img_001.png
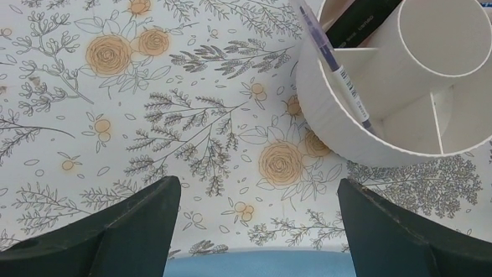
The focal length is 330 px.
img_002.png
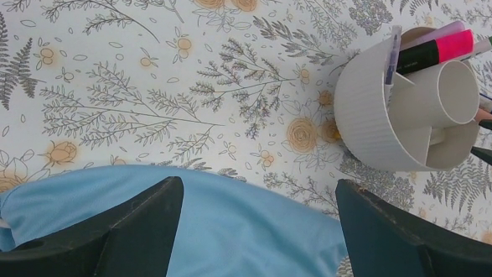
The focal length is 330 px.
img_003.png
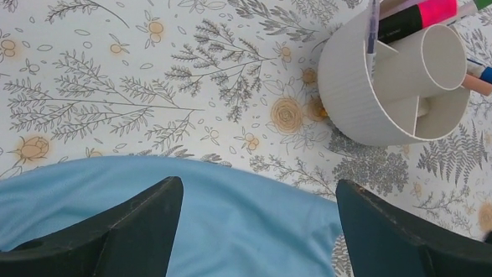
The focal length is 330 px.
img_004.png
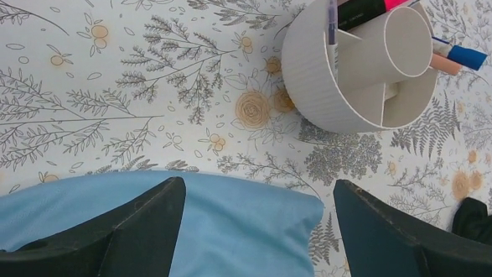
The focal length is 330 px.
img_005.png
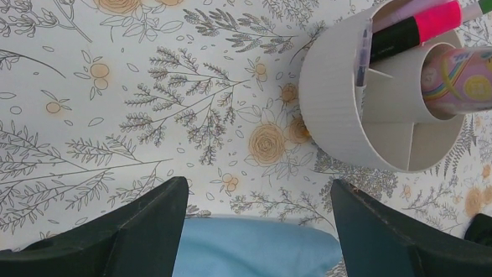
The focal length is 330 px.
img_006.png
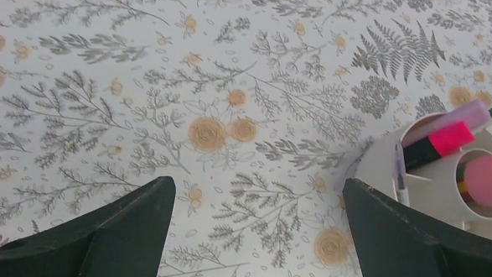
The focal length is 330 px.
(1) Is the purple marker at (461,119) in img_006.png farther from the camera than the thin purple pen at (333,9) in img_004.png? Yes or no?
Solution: Yes.
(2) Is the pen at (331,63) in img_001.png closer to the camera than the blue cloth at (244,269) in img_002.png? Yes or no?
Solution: Yes.
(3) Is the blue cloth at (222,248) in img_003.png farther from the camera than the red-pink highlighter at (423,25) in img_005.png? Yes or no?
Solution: Yes.
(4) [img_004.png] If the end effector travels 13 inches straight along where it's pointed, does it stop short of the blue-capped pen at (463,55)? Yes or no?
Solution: No.
